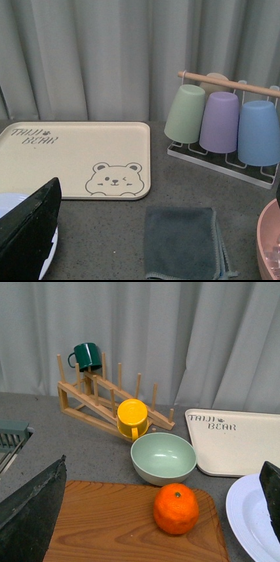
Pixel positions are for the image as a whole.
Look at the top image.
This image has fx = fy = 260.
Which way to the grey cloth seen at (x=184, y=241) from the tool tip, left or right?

My answer: right.

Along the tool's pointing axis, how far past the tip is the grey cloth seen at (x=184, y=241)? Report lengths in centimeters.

18.3 centimeters in the pointing direction.

